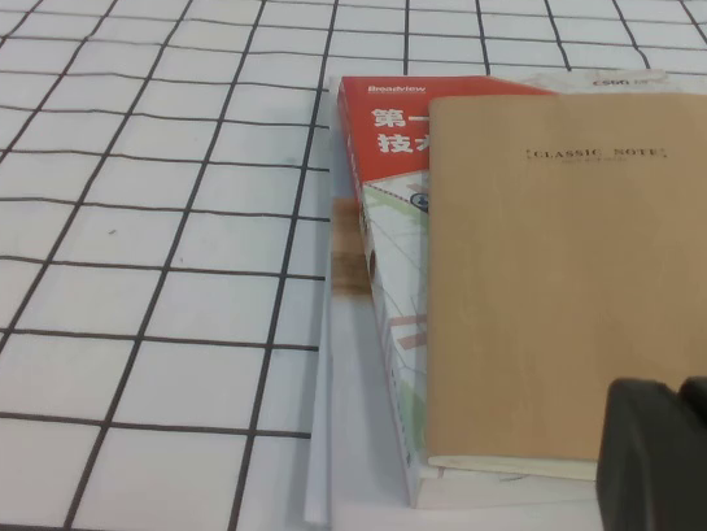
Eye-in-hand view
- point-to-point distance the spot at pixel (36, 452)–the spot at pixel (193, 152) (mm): 179
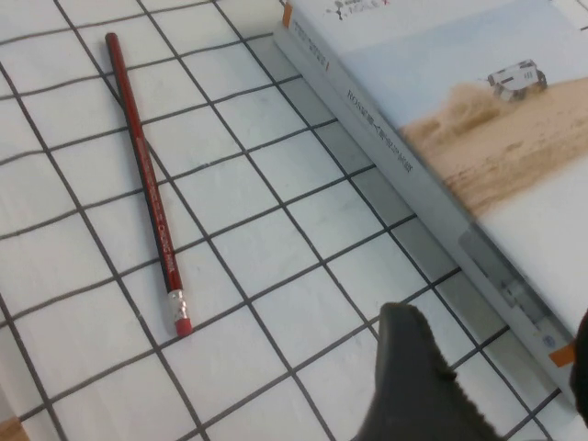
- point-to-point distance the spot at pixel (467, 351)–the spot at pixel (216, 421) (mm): 133
